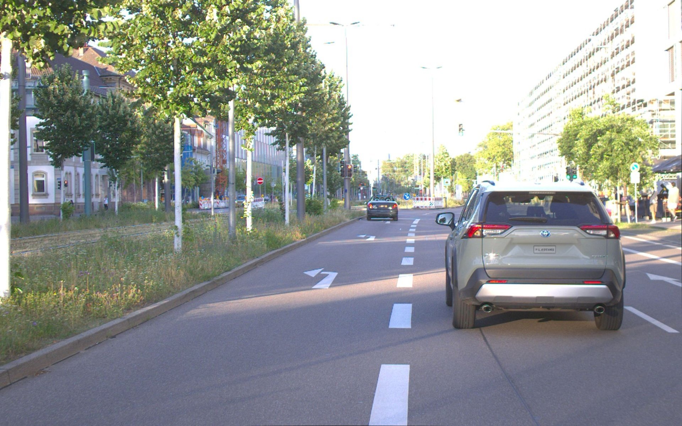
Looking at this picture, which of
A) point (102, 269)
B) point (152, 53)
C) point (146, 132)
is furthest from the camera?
point (146, 132)

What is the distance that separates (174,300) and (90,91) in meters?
39.8

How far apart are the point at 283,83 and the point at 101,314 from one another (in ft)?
64.6

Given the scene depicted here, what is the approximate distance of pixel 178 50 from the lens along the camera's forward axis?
75.3 ft

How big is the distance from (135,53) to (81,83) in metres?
32.7

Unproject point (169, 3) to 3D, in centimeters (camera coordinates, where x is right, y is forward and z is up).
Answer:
(-309, 2221, 373)

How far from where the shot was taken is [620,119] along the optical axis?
55.3 meters

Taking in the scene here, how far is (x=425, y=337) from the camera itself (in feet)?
42.0

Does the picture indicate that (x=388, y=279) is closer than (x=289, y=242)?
Yes

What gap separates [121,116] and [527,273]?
53.4 meters

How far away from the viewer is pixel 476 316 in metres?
12.7

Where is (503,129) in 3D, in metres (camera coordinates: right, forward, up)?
(10.65, 78.41, 5.08)

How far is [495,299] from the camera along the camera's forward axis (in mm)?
12046

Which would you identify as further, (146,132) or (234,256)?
(146,132)

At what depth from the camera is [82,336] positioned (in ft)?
38.6

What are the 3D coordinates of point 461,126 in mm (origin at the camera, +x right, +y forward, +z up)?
(7883, 78439, 5281)

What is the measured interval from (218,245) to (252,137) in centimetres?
954

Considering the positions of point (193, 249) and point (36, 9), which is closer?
point (36, 9)

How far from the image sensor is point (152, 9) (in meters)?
22.4

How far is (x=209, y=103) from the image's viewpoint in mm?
23278

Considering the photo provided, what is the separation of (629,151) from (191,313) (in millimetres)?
43411

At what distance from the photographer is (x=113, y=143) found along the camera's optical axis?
6370 centimetres

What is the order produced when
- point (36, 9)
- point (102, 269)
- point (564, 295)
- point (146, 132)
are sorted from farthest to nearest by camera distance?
point (146, 132), point (102, 269), point (36, 9), point (564, 295)
